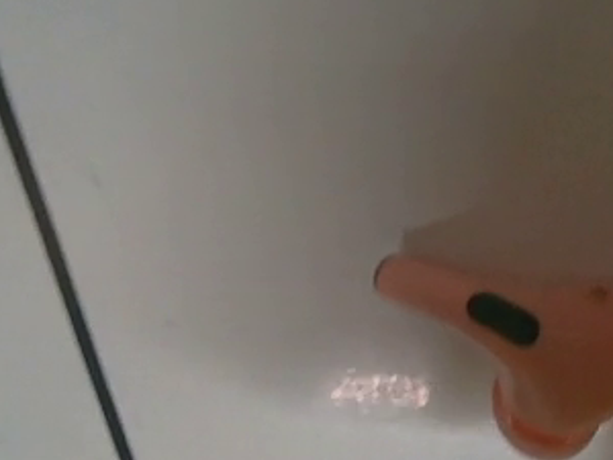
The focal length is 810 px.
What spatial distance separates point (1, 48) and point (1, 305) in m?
0.044

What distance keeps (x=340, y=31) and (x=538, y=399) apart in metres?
0.045

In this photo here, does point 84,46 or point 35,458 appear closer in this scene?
point 84,46

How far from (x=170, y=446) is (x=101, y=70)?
0.059 meters

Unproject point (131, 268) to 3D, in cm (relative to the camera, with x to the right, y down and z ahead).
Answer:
(-2.5, 0.6, 12.1)

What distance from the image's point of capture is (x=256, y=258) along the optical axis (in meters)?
0.109

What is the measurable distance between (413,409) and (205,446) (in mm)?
39

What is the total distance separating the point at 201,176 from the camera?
0.357 ft

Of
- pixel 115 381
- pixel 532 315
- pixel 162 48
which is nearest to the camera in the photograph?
pixel 532 315

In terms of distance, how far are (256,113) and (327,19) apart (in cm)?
1.5

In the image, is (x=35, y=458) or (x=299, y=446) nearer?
(x=299, y=446)

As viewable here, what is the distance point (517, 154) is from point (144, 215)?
5.4cm

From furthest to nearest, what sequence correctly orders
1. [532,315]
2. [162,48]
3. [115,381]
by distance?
1. [115,381]
2. [162,48]
3. [532,315]

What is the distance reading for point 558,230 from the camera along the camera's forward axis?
86 mm

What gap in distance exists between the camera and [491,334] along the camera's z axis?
0.079 meters

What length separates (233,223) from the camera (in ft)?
0.356

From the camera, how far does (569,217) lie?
0.085m

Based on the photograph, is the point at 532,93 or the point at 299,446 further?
the point at 299,446

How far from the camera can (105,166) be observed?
11.7 cm

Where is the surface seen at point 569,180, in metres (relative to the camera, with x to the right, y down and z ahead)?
(0.028, -0.005, 0.084)

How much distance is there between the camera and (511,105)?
8.5cm

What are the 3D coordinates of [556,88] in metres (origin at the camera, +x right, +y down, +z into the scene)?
(0.025, -0.014, 0.082)

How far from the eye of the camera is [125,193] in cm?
11.6
